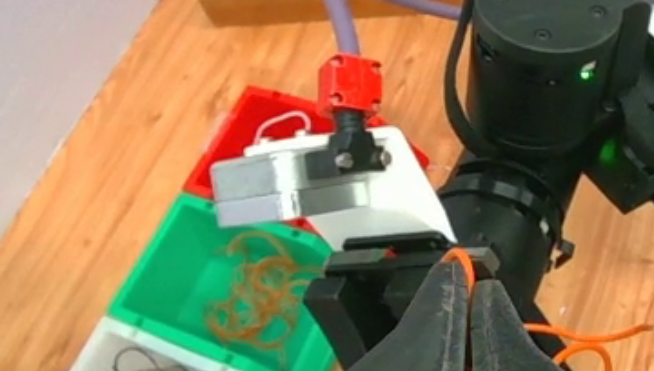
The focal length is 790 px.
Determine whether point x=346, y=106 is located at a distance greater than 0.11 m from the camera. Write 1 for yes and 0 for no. 1
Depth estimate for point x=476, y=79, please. 30.9 cm
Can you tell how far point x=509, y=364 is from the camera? 9.5 cm
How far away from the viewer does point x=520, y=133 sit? 31.0 cm
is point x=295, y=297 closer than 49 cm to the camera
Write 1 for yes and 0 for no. 0
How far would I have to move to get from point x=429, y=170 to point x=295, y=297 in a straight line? 17.2 cm
